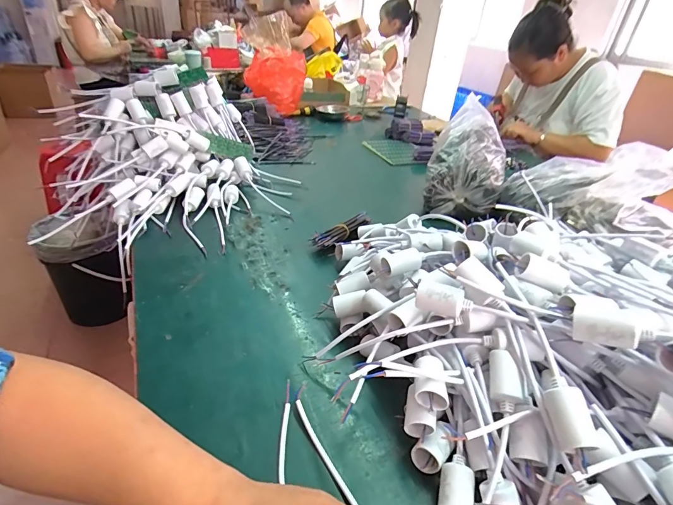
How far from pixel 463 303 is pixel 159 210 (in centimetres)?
59.0

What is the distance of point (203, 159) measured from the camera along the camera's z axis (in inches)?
32.51

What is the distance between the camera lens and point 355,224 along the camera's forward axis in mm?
707

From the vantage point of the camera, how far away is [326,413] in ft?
1.287

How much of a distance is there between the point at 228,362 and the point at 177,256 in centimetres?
25.6

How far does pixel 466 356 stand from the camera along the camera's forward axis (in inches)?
14.57

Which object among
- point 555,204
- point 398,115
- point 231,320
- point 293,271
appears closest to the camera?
point 231,320

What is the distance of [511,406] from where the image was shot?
1.062ft

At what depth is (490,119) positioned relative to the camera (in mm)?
835

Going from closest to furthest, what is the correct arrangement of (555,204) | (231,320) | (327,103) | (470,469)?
(470,469) < (231,320) < (555,204) < (327,103)

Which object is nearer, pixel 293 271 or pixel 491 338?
pixel 491 338

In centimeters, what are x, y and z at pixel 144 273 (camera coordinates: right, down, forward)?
(-29.2, 3.2, 56.8)

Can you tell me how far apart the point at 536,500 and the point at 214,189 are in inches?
27.71

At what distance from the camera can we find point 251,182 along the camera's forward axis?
0.840 m

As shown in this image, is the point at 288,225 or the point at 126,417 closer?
the point at 126,417

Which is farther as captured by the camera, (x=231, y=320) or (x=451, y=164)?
(x=451, y=164)

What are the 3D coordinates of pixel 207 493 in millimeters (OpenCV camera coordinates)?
(-91, 170, 263)

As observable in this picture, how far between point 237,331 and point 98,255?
3.741 feet

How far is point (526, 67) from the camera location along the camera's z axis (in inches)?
50.35

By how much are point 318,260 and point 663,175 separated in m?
0.637

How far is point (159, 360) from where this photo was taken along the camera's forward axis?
1.406ft

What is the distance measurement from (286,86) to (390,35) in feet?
3.592

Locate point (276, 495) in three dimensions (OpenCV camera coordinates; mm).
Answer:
(-42, 170, 263)
